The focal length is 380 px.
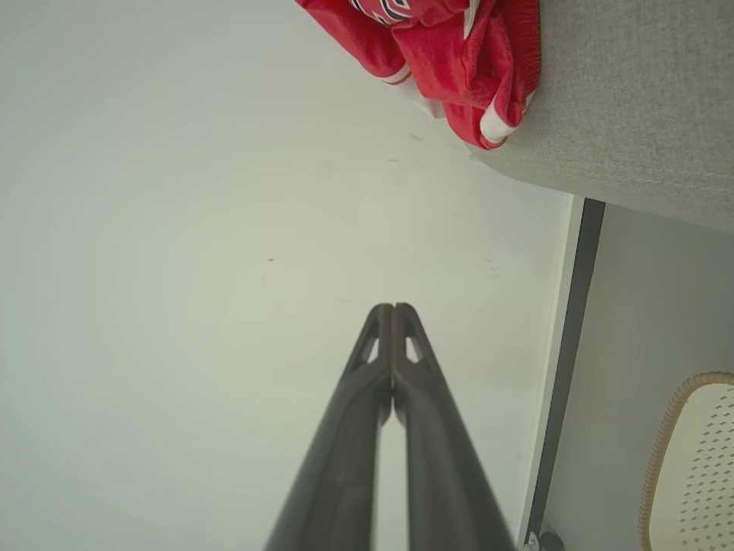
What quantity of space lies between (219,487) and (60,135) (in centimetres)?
72.6

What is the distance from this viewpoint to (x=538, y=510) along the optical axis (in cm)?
85.3

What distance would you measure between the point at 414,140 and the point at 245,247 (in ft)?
1.049

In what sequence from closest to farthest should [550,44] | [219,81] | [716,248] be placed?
1. [550,44]
2. [716,248]
3. [219,81]

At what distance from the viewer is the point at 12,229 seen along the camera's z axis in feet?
2.020

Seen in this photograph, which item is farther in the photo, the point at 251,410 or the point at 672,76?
the point at 251,410

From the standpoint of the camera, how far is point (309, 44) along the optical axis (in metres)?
0.533

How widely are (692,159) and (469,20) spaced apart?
13.4cm

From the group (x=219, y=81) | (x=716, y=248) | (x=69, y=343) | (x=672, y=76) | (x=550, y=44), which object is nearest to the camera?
(x=672, y=76)

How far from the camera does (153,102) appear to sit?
0.559 meters

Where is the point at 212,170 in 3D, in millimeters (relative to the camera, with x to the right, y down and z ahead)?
(-229, -156, 592)

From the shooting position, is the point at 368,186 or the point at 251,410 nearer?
the point at 368,186

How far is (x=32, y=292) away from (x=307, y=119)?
0.542 metres

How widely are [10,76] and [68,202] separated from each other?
0.174 metres

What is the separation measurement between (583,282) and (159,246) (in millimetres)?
740

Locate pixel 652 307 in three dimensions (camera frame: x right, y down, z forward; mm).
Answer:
(443, 47, 522)

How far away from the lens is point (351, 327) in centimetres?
67.9

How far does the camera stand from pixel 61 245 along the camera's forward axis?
2.055 ft

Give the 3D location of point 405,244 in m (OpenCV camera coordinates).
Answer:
(0.066, -0.052, 0.632)

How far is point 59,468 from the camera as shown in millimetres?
786

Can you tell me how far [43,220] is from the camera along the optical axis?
0.612m

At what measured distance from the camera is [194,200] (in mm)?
607

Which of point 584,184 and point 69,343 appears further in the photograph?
point 69,343
